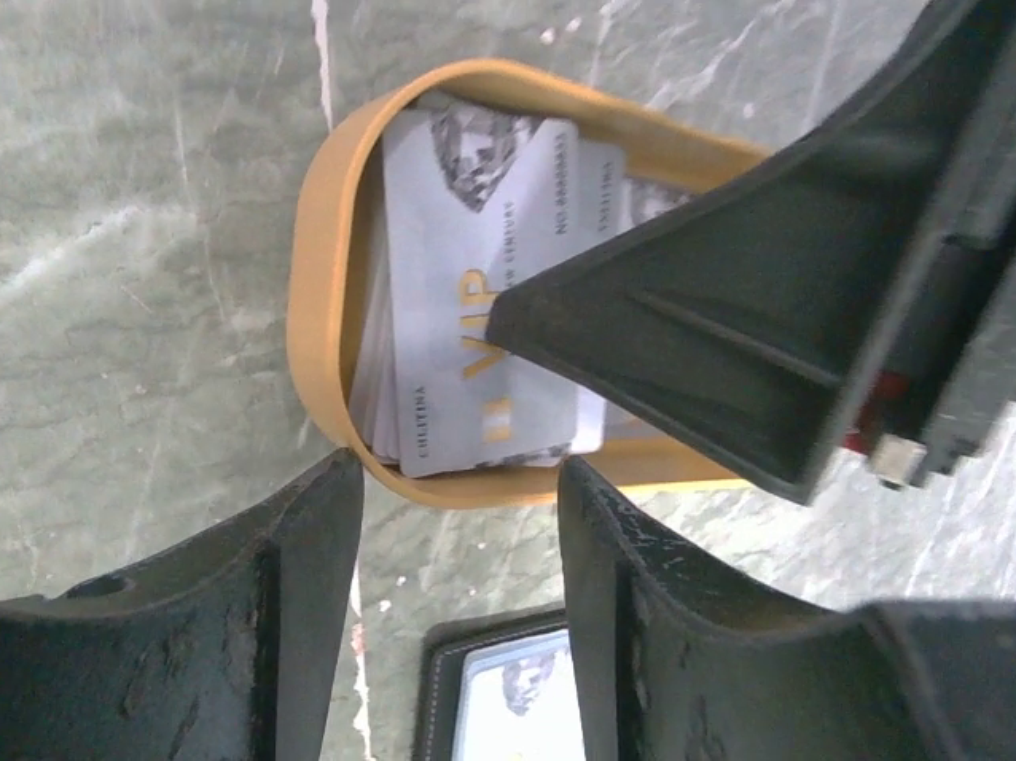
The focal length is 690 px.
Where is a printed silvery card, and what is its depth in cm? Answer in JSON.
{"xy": [481, 164], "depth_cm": 16.3}
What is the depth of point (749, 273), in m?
0.13
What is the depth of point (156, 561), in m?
0.09
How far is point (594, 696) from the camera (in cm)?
9.0
